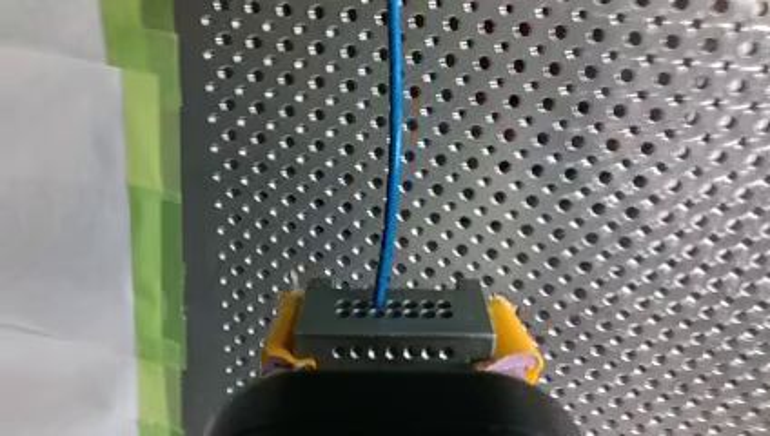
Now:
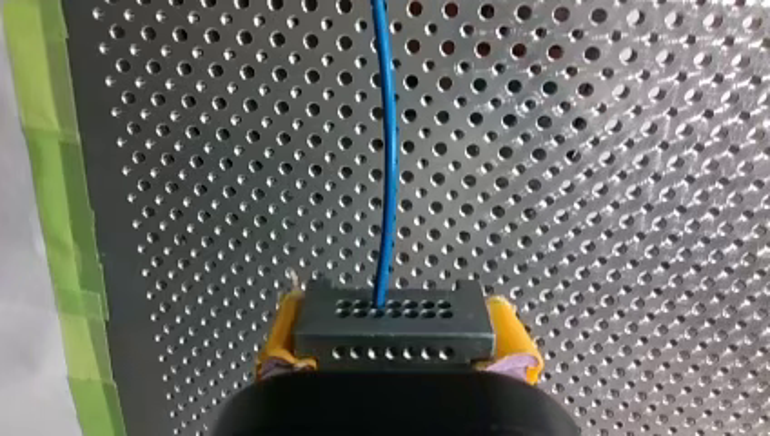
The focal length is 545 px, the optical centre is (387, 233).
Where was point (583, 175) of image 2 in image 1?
[667, 261]
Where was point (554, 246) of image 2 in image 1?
[633, 326]
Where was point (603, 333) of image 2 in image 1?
[677, 414]
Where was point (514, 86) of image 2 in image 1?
[604, 173]
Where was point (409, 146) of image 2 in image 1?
[495, 222]
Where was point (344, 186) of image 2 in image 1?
[428, 256]
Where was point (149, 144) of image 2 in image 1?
[246, 207]
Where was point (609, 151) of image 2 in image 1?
[694, 240]
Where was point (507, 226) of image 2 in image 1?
[587, 304]
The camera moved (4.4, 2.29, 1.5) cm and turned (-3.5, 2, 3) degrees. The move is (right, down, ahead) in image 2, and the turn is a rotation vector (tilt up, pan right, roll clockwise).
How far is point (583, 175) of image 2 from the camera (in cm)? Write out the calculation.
In image 1: (667, 261)
Lens distortion: small
Corrected for the turn = (667, 261) rotated by (3.5, -2, -3) degrees = (643, 214)
Disparity in x = 643 - 583 = 60 px
Pixels from centre = 643 - 387 = 256 px
Depth = (focal length × move right - pixels from centre × move ahead) / disparity = (545 × 4.4 - 256 × 1.5) / 60 = (2398 - 384) / 60 = 2014 / 60 = 33.6 cm
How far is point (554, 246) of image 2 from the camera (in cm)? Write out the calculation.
In image 1: (633, 326)
Lens distortion: small
Corrected for the turn = (633, 326) rotated by (3.5, -2, -3) degrees = (612, 279)
Disparity in x = 612 - 554 = 58 px
Pixels from centre = 612 - 387 = 225 px
Depth = (focal length × move right - pixels from centre × move ahead) / disparity = (545 × 4.4 - 225 × 1.5) / 58 = (2398 - 337.5) / 58 = 2060.5 / 58 = 35.5 cm
